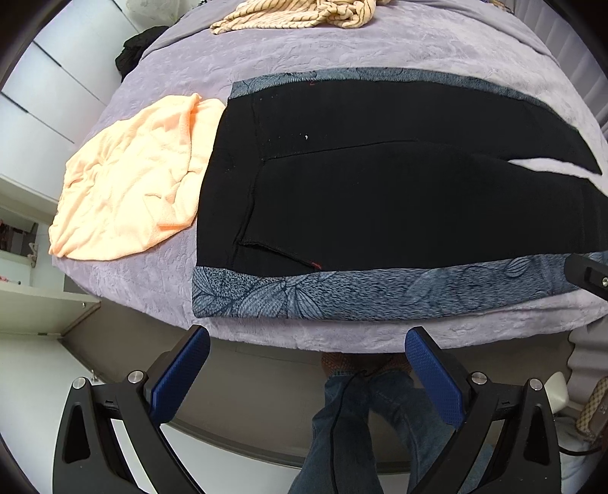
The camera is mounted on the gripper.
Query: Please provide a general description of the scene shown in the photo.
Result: The photo looks down on several pieces of fabric and clothing laid out on a soft, pale covering, with white cabinetry to the left. The dark tips of a gripper with blue pads extend in from the lower edge. A person wearing blue jeans is standing at the bottom of the view.
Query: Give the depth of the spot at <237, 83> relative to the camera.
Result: 290 mm
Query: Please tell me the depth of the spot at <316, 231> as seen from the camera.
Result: 217 mm
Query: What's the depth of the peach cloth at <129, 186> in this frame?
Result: 278 mm
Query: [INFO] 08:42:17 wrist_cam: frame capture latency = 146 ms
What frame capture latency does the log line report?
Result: The log line reports a frame capture latency of 146 ms.
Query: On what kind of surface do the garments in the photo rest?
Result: The garments rest on a surface covered with a pale greyish-lavender fabric.
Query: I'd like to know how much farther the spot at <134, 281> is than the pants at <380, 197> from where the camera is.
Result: 51 mm
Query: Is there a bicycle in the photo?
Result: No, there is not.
